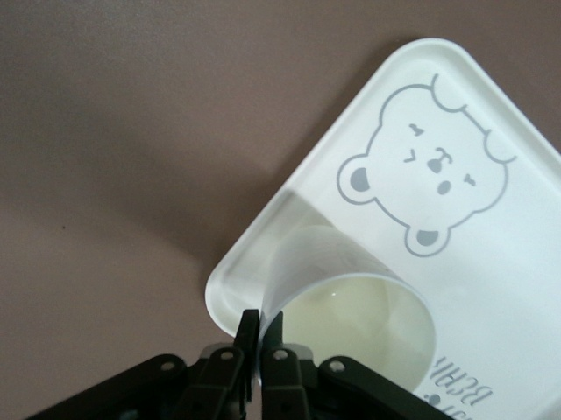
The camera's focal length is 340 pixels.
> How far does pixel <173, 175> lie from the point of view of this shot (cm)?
20.5 centimeters
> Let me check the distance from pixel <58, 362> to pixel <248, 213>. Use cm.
17.3 centimeters
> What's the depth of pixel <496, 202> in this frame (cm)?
22.3 centimeters
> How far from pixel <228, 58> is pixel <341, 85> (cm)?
6.6 centimeters
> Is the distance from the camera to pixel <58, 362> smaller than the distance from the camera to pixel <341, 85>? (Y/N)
N
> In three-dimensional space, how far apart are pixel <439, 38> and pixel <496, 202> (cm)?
11.0 centimeters
